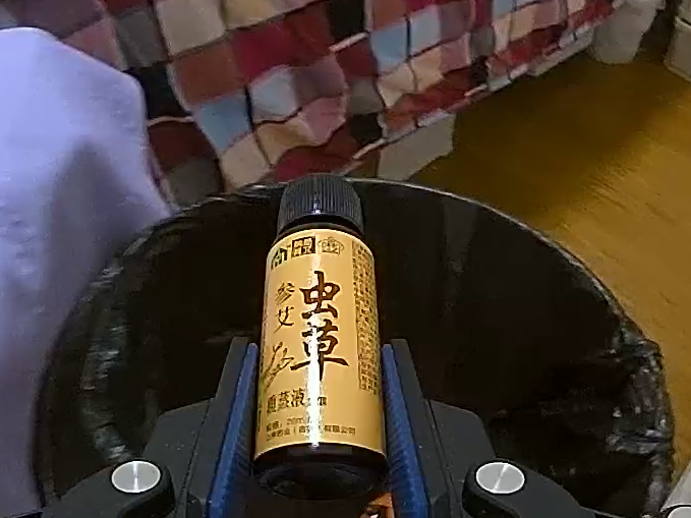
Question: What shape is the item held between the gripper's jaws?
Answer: Cylindrical, like a small bottle

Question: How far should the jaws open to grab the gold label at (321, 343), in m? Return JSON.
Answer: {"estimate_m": 0.022}

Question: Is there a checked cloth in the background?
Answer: Yes, there is.

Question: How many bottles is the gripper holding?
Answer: The gripper is holding one bottle.

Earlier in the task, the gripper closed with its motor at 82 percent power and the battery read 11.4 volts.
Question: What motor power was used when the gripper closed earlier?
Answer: The gripper closed with its motor at 82 percent power.

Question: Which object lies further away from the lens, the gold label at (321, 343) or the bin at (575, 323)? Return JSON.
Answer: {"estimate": "bin"}

